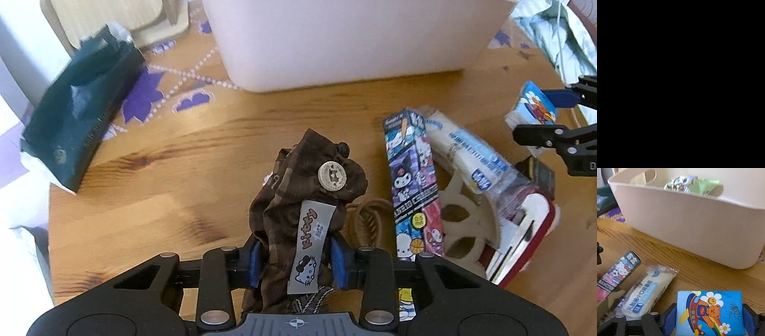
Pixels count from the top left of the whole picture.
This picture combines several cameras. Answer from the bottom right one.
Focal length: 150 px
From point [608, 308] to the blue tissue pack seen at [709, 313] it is 4.9 inches.
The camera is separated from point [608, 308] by 6.6 inches.
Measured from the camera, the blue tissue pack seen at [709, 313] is 4.4 inches away.
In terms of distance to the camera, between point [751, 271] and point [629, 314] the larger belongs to point [751, 271].
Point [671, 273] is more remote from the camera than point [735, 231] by 2.6 inches.
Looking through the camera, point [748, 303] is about 7.4 inches away.
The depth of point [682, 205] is 6.8 inches.
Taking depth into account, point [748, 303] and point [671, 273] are 4.6 inches apart.
